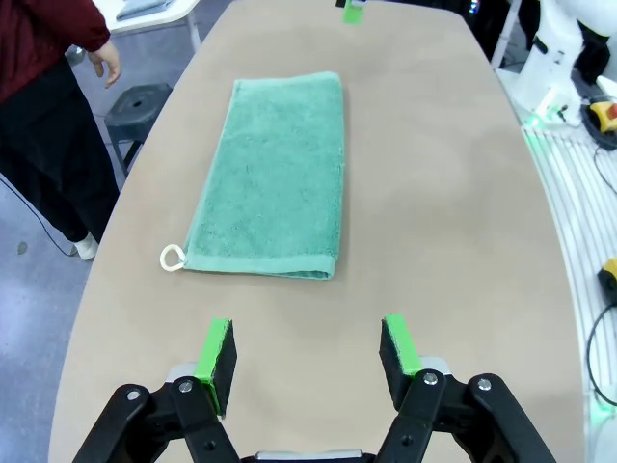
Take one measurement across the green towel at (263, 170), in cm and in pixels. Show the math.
Real size ≈ 17.2 cm
Endpoints: (211, 167), (343, 177)
Size in pixels = √((343 - 211)² + (177 - 167)²) = 132 px
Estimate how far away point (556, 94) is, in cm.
62.9
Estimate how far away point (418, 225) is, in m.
0.40
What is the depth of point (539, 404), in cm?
28.3
